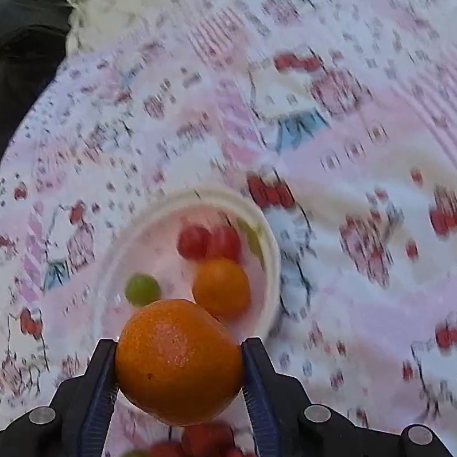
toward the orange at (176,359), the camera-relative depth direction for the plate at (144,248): closer
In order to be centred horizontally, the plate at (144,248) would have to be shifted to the right.
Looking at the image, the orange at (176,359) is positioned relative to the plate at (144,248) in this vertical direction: down.
